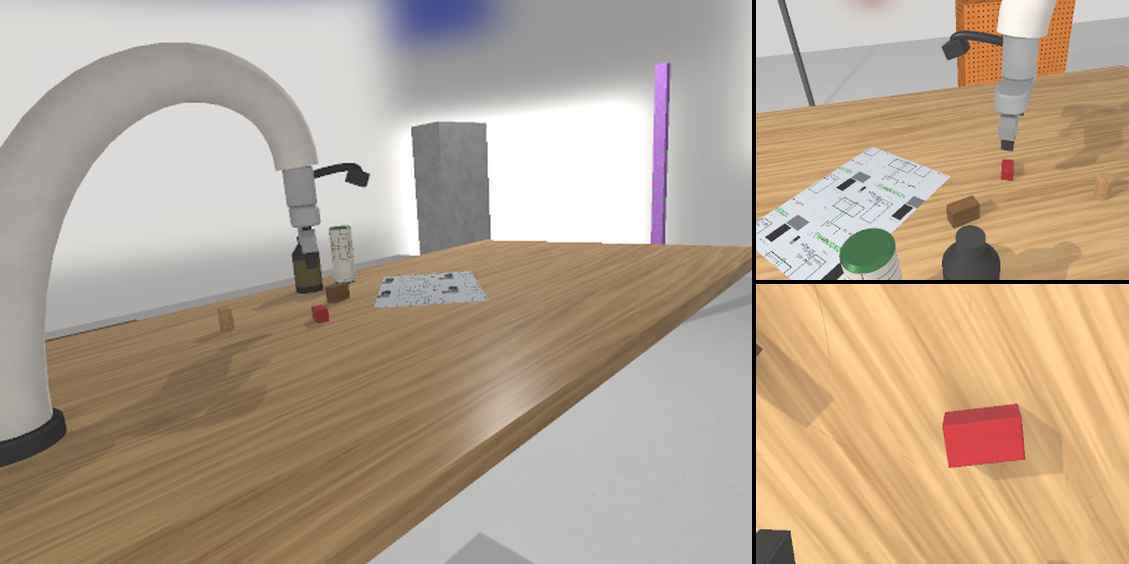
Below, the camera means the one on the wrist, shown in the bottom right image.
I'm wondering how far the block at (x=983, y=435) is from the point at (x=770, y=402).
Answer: 4.3 inches.
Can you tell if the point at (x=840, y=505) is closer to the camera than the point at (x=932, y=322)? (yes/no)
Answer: No.
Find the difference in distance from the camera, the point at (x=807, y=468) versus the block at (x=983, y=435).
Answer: 1.5 inches.
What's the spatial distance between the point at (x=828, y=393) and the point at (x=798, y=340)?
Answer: 1.1 inches.
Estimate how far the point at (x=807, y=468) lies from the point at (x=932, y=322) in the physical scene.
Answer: 4.1 inches.
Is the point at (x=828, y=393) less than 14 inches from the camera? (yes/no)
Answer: Yes.
